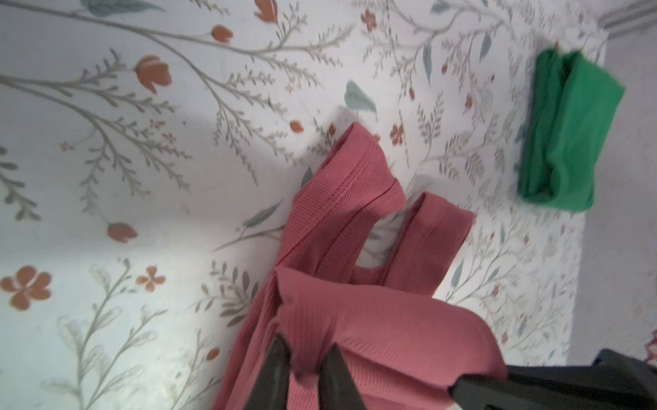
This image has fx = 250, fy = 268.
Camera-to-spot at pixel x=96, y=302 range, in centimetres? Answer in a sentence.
The spot at pixel x=96, y=302 has a depth from the camera of 10.8cm.
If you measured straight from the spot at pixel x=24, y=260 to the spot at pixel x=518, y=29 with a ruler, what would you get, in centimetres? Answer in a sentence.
distance from the spot at pixel x=24, y=260 to the spot at pixel x=518, y=29 is roughly 45.6cm
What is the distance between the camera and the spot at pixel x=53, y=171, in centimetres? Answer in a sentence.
The camera is separated from the spot at pixel x=53, y=171 by 9.7cm.
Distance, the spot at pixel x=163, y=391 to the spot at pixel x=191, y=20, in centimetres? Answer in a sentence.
The spot at pixel x=163, y=391 and the spot at pixel x=191, y=20 sit about 18.7cm from each other.
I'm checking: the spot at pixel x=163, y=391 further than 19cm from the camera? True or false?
False.
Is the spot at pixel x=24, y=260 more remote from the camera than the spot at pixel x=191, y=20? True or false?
False.
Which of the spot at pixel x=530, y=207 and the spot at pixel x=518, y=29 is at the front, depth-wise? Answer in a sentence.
Checking the spot at pixel x=530, y=207 against the spot at pixel x=518, y=29, the one with less depth is the spot at pixel x=518, y=29.
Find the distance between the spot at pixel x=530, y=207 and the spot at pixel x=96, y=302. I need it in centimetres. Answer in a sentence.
The direct distance between the spot at pixel x=530, y=207 and the spot at pixel x=96, y=302 works out to 45.6cm.
